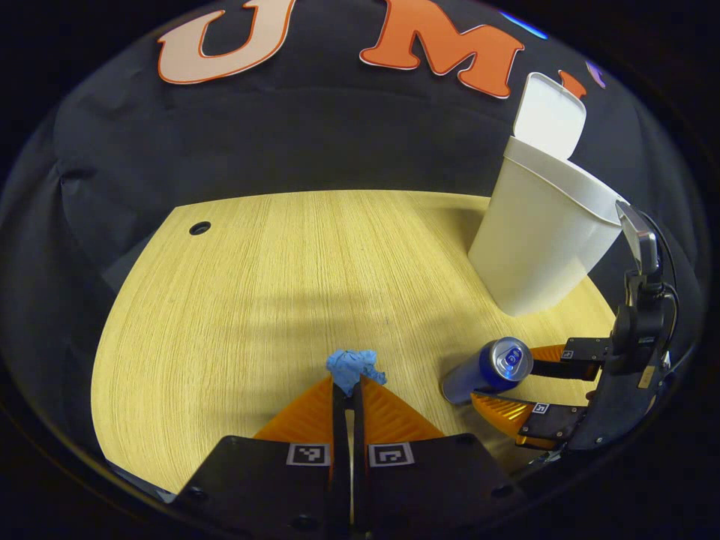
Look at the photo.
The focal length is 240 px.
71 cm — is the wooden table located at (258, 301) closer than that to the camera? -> yes
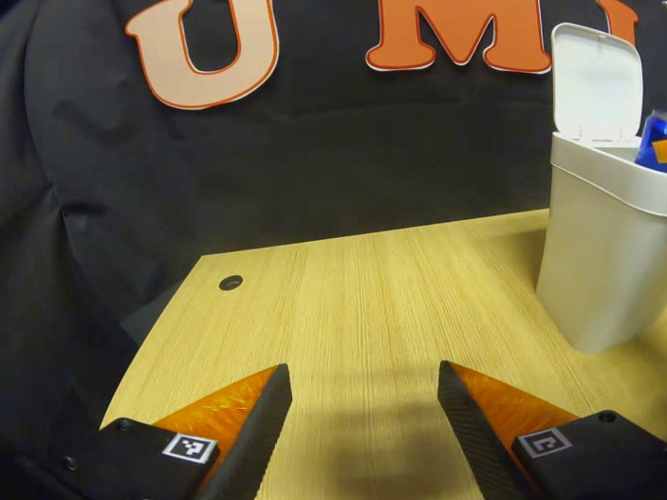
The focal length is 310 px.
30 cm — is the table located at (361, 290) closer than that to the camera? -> no
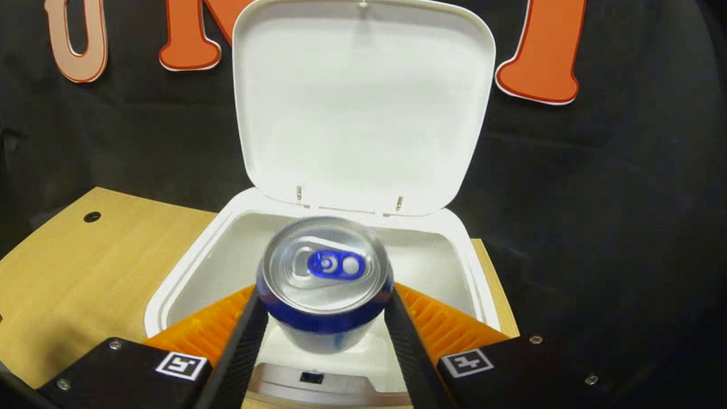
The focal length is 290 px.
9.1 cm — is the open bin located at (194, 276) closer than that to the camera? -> no
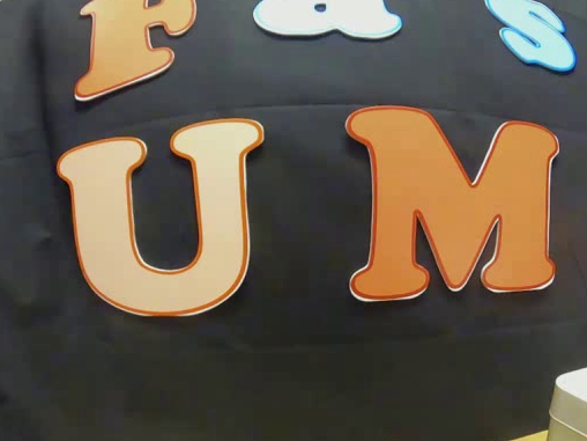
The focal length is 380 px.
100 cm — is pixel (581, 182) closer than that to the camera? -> yes
